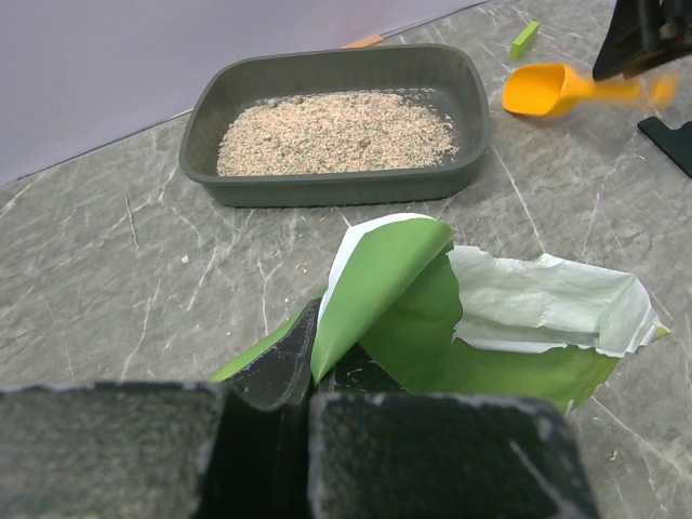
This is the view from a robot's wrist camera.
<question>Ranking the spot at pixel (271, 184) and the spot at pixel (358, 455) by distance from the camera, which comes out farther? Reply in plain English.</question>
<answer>The spot at pixel (271, 184) is the farther one.</answer>
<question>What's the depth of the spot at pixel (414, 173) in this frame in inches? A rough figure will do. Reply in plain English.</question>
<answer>Maybe 17 in.</answer>
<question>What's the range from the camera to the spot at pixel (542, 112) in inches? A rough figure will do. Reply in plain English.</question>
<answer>Looks like 21 in.</answer>
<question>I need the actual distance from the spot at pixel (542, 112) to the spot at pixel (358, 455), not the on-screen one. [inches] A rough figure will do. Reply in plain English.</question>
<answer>23 in or so.</answer>
